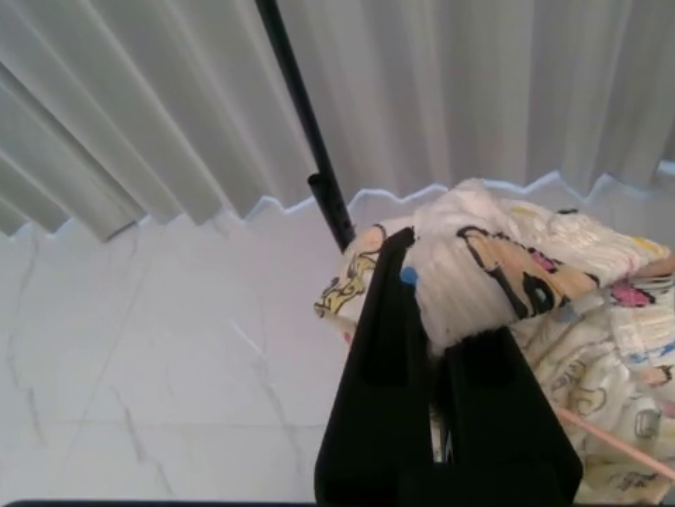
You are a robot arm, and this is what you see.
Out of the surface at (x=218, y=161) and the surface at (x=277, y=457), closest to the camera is the surface at (x=277, y=457).
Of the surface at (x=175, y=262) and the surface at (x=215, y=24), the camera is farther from the surface at (x=175, y=262).
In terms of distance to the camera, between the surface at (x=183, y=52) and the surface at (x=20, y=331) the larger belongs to the surface at (x=20, y=331).
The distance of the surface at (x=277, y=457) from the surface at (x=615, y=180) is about 1.3 meters.
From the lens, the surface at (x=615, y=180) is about 1.4 meters away.
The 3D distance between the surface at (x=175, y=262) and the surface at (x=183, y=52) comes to 0.7 meters.
